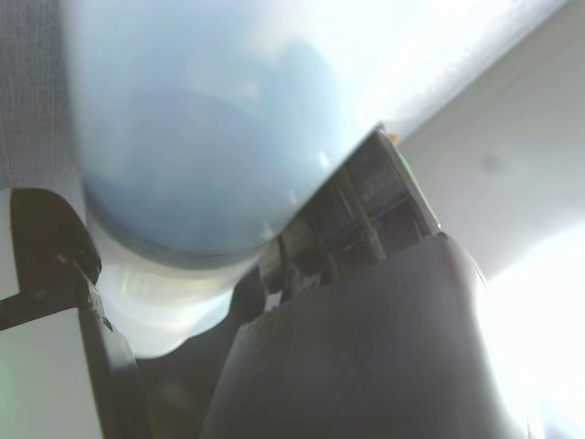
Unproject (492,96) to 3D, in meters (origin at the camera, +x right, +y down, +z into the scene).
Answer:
(0.281, -0.215, 0.470)

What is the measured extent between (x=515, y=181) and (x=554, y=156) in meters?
0.063

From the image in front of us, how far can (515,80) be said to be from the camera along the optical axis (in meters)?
0.441

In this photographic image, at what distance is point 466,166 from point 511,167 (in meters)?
0.069

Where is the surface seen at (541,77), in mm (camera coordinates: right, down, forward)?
(326, -223, 421)

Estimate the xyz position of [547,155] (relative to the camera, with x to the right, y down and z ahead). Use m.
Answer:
(0.365, -0.121, 0.463)

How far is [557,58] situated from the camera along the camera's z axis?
0.401 metres

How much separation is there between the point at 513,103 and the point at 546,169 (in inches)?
4.60

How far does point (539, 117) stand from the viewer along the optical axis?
44.6cm

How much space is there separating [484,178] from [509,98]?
13.3 centimetres

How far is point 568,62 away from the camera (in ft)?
1.297

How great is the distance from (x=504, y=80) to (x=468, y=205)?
214mm

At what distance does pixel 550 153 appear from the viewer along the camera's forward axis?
45.9cm

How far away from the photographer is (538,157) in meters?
0.471

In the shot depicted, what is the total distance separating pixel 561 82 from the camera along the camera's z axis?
41.0 cm

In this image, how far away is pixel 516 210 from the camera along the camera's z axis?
0.524 m

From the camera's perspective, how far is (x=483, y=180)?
53.3cm

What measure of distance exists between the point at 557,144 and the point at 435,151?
18.0 centimetres
